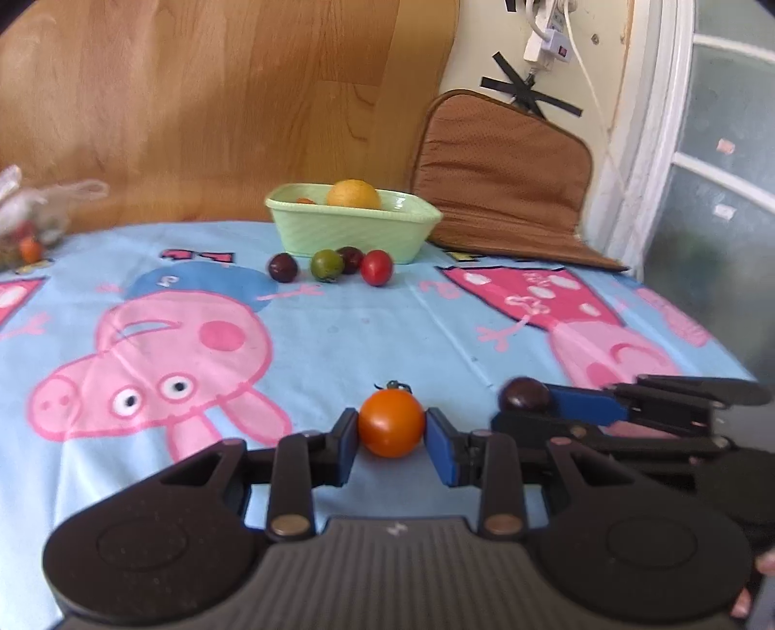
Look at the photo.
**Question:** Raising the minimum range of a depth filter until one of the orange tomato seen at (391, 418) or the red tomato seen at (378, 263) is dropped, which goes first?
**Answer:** The orange tomato

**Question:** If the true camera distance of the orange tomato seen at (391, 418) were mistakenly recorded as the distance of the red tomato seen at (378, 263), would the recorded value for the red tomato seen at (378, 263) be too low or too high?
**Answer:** Too low

